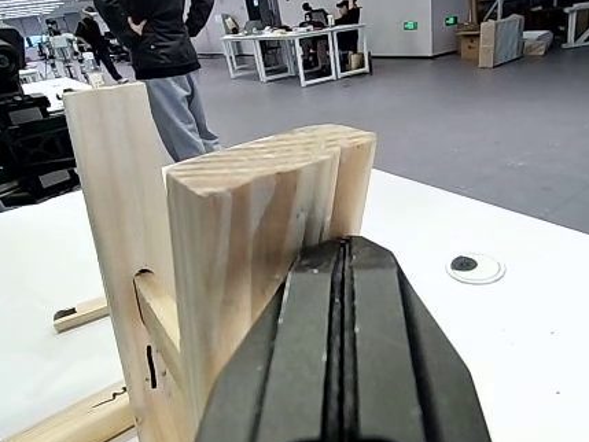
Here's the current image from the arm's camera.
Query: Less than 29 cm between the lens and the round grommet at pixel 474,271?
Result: No.
